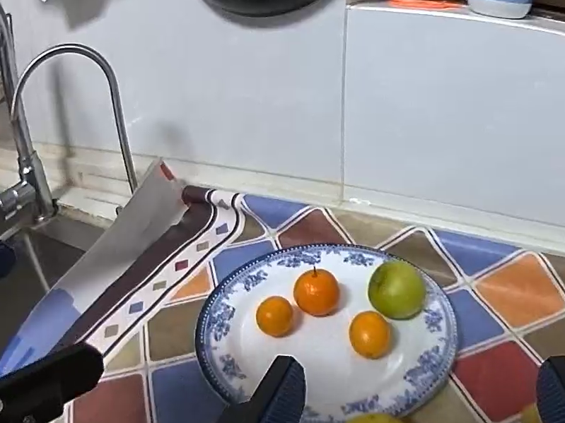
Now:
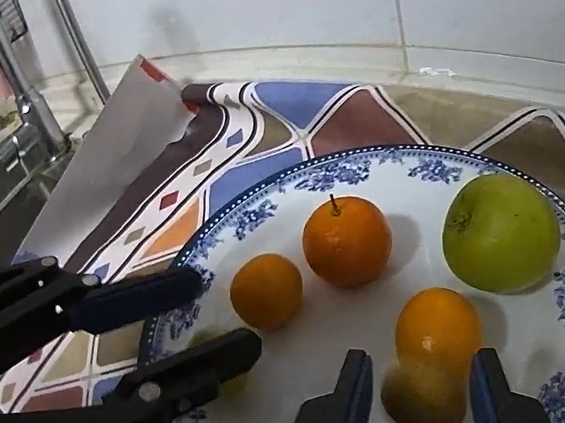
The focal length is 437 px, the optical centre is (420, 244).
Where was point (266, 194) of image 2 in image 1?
[259, 266]
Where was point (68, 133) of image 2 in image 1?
[56, 199]
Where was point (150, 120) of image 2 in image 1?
[161, 207]
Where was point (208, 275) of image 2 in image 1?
[231, 308]
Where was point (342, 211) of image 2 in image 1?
[318, 276]
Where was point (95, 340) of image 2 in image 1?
[145, 343]
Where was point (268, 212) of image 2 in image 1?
[262, 277]
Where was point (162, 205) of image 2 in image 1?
[176, 268]
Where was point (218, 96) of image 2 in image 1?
[214, 198]
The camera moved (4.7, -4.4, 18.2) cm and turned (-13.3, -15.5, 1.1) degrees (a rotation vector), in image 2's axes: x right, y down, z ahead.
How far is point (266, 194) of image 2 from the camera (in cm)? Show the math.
In image 1: (259, 266)
Lens distortion: too large to triangulate
Depth by eye ≈ 24.2 cm
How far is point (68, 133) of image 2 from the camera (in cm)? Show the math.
In image 1: (56, 199)
Lens distortion: too large to triangulate
Depth by eye ≈ 43.6 cm
